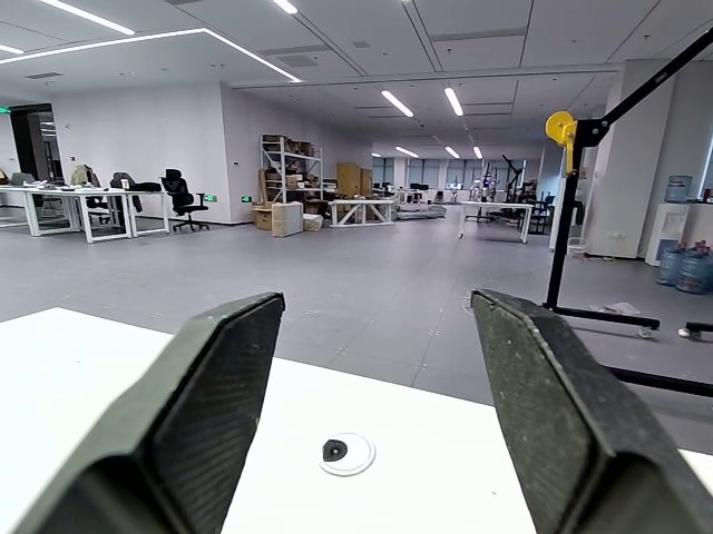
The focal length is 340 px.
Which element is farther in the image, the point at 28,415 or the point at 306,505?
the point at 28,415

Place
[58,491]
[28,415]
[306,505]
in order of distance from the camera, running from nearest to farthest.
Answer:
[58,491] < [306,505] < [28,415]

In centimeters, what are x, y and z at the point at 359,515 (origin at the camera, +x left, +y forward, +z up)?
(0.6, 27.8, -19.1)

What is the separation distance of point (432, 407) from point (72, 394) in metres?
0.446

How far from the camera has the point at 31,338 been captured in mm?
554

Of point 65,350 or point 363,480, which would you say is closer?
point 363,480

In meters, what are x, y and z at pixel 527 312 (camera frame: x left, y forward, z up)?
(-0.034, 0.073, -0.006)

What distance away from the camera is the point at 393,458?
1.101 feet

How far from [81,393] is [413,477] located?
0.416m

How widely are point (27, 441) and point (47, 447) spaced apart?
0.028 m

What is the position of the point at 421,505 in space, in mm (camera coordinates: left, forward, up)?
(-46, 288, -189)

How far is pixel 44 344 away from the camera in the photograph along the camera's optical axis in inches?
21.19

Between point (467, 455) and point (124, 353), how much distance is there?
50.8cm

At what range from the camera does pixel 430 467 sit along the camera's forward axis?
326 millimetres

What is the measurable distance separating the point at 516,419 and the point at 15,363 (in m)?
0.684

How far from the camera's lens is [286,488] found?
0.301 m

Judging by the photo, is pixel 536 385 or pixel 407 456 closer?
pixel 536 385

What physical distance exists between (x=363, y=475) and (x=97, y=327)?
1.846 ft

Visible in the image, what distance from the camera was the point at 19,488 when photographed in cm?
28.7

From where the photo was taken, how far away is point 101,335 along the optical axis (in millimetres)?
572

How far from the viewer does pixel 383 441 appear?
0.357 m

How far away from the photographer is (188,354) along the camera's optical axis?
2.48 inches

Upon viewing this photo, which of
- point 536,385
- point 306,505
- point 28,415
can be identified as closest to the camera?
point 536,385
